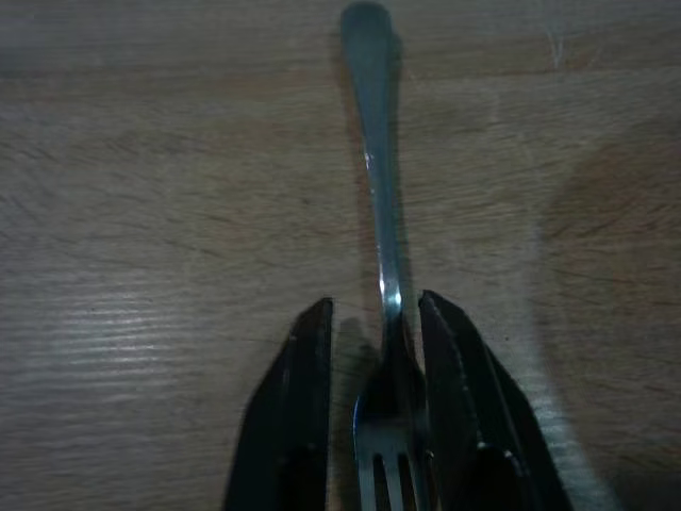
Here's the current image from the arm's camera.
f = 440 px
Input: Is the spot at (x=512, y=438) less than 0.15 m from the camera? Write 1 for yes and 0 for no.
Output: 1
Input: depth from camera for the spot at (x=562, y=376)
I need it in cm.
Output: 11.6 cm
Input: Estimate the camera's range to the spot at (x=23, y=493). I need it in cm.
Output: 10.7 cm
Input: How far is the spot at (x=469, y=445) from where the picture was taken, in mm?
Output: 66 mm
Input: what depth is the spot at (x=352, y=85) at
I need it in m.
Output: 0.148 m
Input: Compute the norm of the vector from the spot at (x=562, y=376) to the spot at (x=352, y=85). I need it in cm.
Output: 10.8 cm
